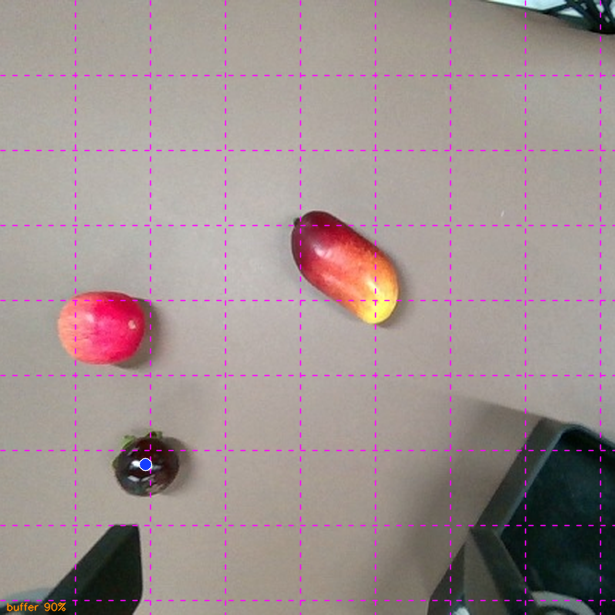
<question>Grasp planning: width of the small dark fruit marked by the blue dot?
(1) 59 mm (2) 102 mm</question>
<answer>1</answer>
